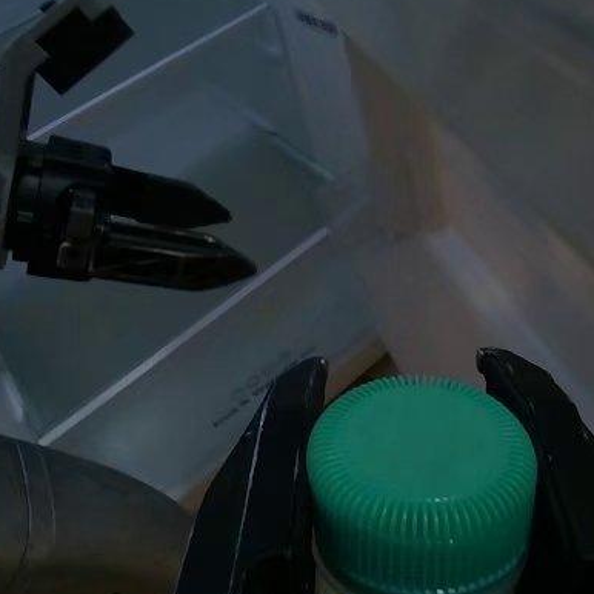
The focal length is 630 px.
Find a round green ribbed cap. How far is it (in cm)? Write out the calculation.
Position in the image: (420, 465)
Edge pixels: (313, 494), (533, 494)
Span in pixels = 533 - 313 = 220 px
Physical span ≈ 2.5 cm
Distance from the camera = focal length · physical span / span in pixels = 630 · 2.5 / 220 = 7.2 cm
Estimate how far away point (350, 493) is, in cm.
6.8
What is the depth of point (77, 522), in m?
0.310
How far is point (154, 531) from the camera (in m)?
0.341
